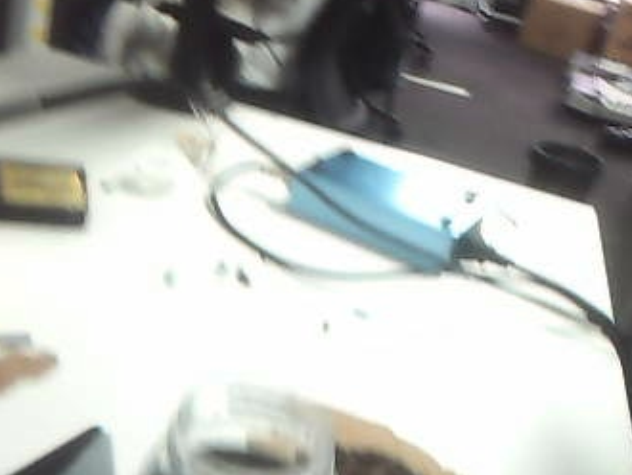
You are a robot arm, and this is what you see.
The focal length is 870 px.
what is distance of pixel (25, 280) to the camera 53.1 cm.
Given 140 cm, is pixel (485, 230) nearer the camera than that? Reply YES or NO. YES.
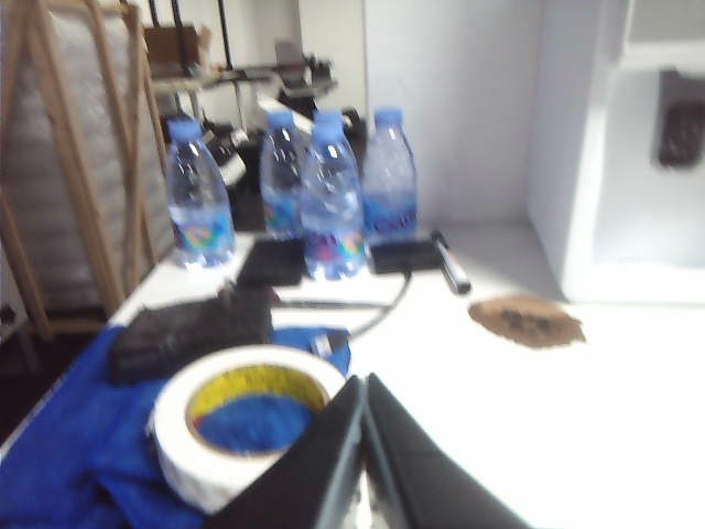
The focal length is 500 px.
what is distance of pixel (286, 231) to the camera 61.8 cm.
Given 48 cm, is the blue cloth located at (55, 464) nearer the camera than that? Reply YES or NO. YES.
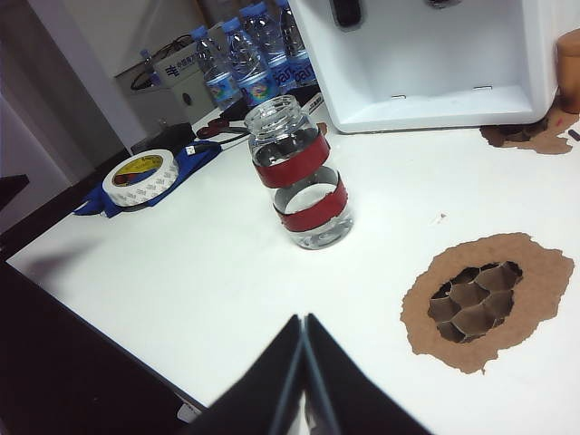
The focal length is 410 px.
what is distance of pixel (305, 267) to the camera 35.7 cm.
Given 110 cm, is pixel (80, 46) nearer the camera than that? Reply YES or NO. NO.
